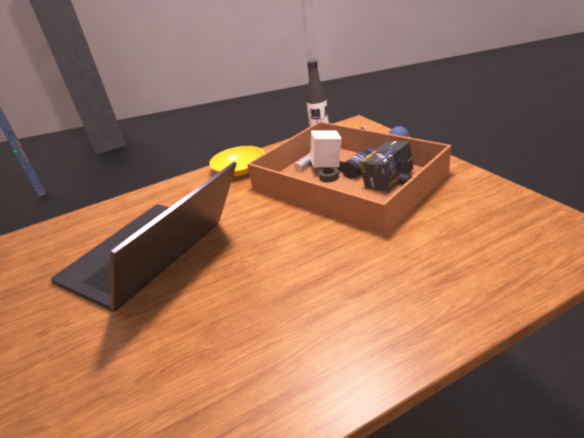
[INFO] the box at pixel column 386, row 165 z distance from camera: 974 mm
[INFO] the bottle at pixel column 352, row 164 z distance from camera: 1056 mm
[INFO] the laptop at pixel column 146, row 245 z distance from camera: 734 mm
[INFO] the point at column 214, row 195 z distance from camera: 867 mm
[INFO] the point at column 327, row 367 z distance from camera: 633 mm
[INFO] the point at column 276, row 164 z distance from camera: 1157 mm
